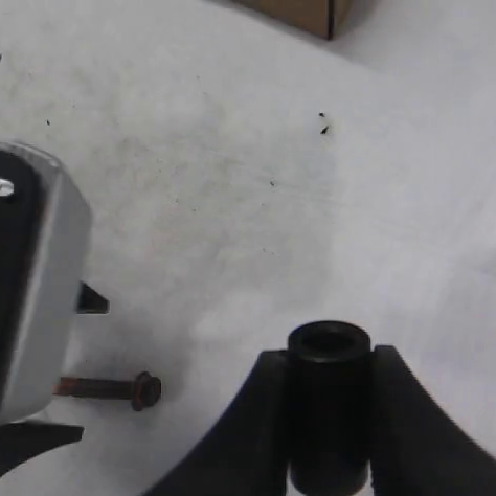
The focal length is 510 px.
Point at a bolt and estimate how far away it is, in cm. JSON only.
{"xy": [142, 391], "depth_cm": 26.8}
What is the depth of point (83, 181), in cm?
29.3
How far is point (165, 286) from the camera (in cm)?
28.8
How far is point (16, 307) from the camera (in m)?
0.117
